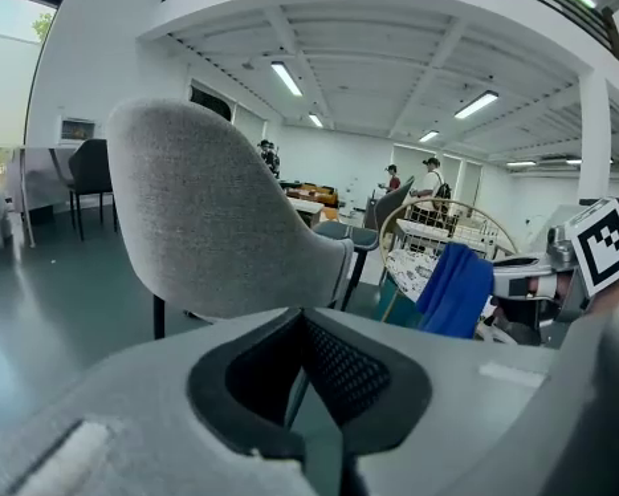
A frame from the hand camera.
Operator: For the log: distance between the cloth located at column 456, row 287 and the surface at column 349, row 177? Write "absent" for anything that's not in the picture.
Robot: 4741 mm
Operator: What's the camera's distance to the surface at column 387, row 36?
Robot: 1439 mm
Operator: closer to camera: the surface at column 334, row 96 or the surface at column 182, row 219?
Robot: the surface at column 182, row 219
